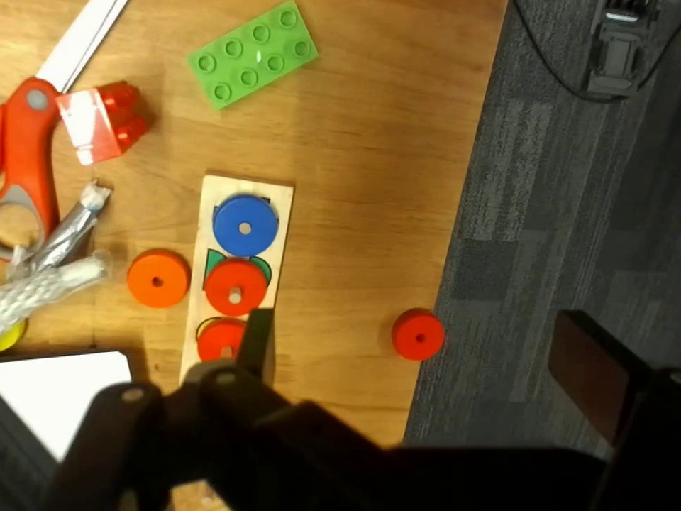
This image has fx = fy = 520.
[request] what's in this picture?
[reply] a wooden tabletop seen from above with scissors, a green toy brick, colourful discs and a wooden board, next to a grey carpeted floor, with dark gripper parts in the foreground.
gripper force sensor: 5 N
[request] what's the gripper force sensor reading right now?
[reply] the gripper force sensor reads 5 N.
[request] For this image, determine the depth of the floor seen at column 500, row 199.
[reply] 133.1 centimeters
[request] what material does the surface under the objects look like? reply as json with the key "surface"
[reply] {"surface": "wood"}
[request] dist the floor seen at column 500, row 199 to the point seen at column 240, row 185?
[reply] 112.8 centimeters
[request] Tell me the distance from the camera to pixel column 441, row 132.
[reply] 32.8 centimeters
